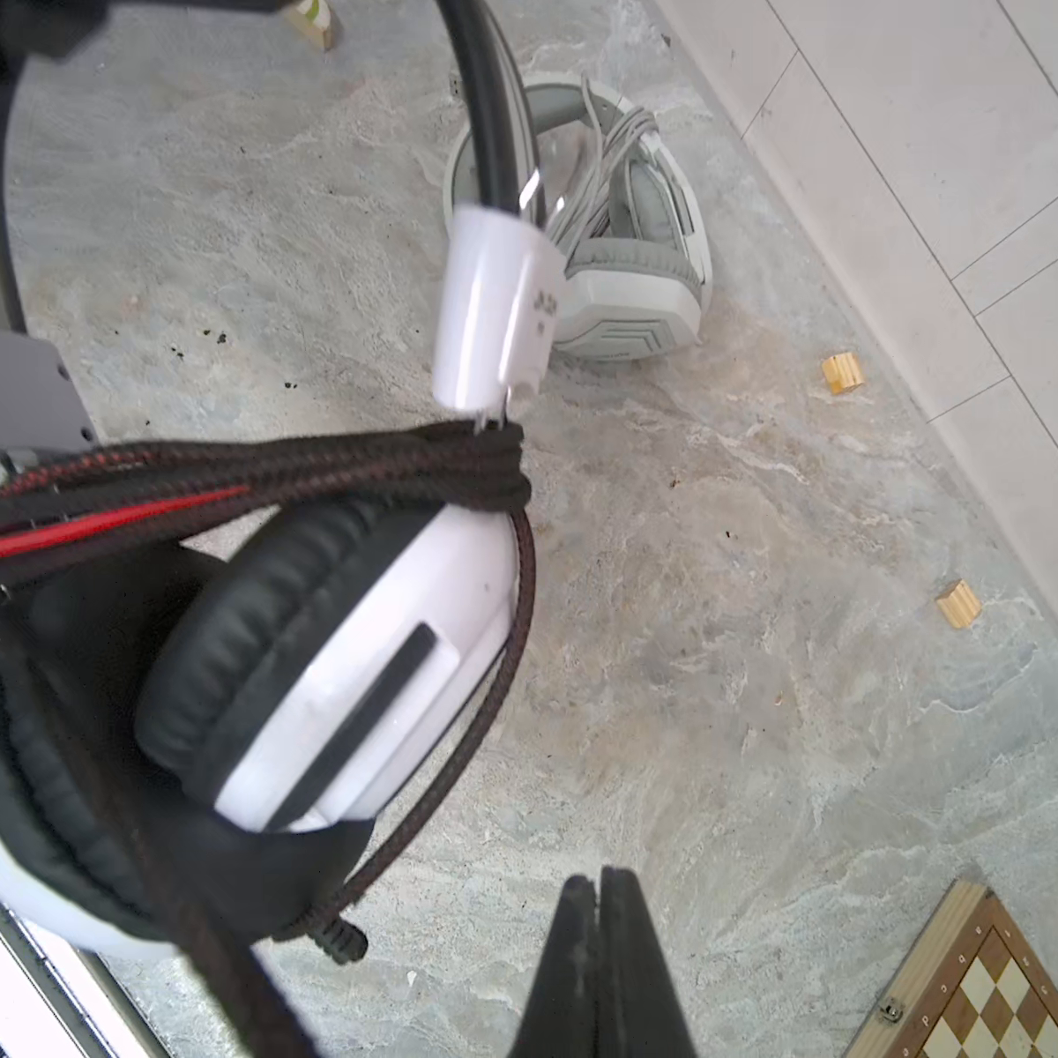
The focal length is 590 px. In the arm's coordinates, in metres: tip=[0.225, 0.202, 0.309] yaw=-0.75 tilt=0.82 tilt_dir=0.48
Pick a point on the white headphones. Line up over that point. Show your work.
White headphones: at (656, 270)
Going straight down, the gripper lands at: (423, 802)
Offset right in the picture ~ 0.108 m
Offset up in the picture ~ 0.300 m
Picture right, in the arm's axes = (cos(yaw), sin(yaw)) = (cos(-0.75), sin(-0.75)) = (0.732, -0.682)
Picture up, in the arm's axes = (-sin(yaw), cos(yaw)) = (0.682, 0.732)
Move = offset right * picture right + offset up * picture up = 0.108 * (0.732, -0.682) + 0.300 * (0.682, 0.732) = (0.284, 0.146) m
Target = tip + move = (0.225, 0.202) + (0.284, 0.146) = (0.509, 0.348) m
Distance to move = sqrt(0.284**2 + 0.146**2) = 0.319 m
Lined up before moving (within 0.02 m)? 0.319 >= 0.02, so no
